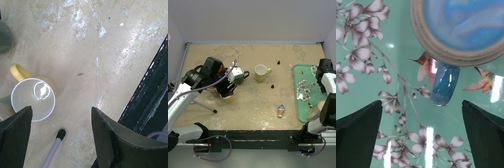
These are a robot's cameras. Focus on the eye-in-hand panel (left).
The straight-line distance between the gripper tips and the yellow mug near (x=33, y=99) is 238 mm.
